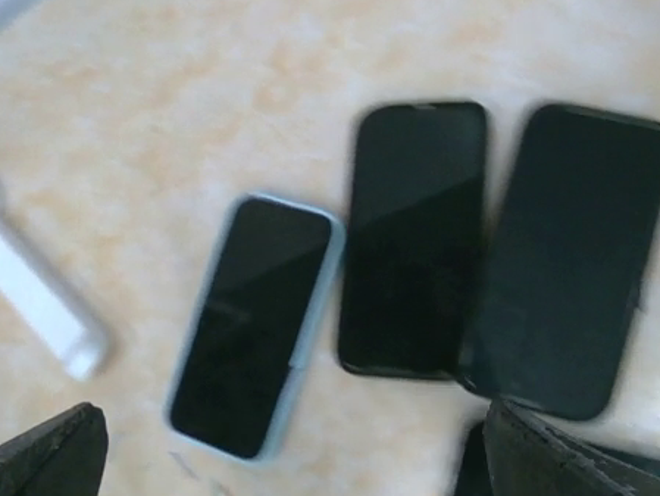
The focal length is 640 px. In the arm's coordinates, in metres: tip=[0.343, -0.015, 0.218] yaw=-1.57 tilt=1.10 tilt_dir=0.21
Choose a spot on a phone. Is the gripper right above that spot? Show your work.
Phone: pixel (418, 181)
Spot straight below the gripper: (445, 440)
Gap right in the image: about -0.006 m
Gap up in the image: about 0.137 m
Image right, in the arm's axes = (cos(yaw), sin(yaw)) = (cos(-1.57), sin(-1.57)) = (0.001, -1.000)
Image up, in the arm's axes = (-sin(yaw), cos(yaw)) = (1.000, 0.001)
Move = gap right * image right + gap up * image up = -0.006 * (0.001, -1.000) + 0.137 * (1.000, 0.001) = (0.137, 0.006) m
Goal = tip + move = (0.343, -0.015) + (0.137, 0.006) = (0.480, -0.009) m
Distance to move = sqrt(0.137^2 + 0.006^2) = 0.137 m
Lined up (within 0.02 m)? 0.137 >= 0.02, so no
